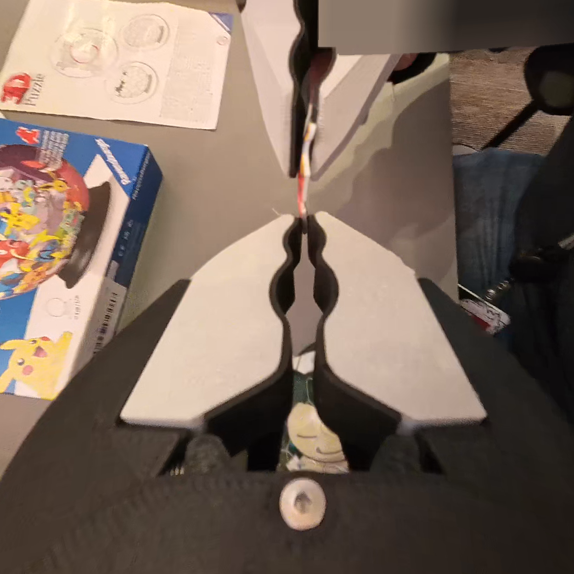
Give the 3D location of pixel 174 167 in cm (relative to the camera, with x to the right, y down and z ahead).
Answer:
(-10.4, -11.4, 33.7)

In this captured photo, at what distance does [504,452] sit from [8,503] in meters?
0.07

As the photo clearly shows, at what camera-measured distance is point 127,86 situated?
35.0 cm

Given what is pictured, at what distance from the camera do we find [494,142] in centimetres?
90.3

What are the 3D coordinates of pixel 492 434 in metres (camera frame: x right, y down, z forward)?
(0.034, 0.023, 0.062)

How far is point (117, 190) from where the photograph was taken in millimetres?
280

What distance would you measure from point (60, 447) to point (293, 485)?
3.8 cm

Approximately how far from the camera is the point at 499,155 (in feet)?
1.29

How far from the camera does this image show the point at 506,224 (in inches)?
14.10

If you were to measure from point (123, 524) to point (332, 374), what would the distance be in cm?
3.8

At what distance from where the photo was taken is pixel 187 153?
0.34 m

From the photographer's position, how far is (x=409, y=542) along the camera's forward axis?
49mm

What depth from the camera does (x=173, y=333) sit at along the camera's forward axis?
0.08 metres

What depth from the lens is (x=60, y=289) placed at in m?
0.26

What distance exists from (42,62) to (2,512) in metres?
0.44

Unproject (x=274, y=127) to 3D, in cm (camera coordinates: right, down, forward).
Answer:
(-0.4, -5.8, 12.6)
